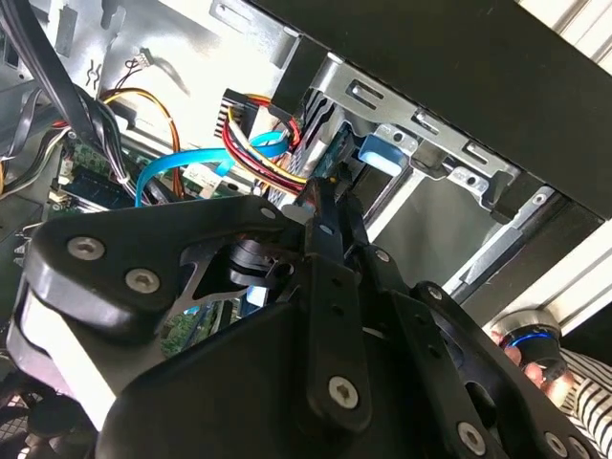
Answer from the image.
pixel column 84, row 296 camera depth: 6 centimetres
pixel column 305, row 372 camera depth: 6 centimetres
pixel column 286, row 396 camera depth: 7 centimetres
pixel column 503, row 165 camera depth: 13 centimetres
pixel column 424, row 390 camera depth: 7 centimetres
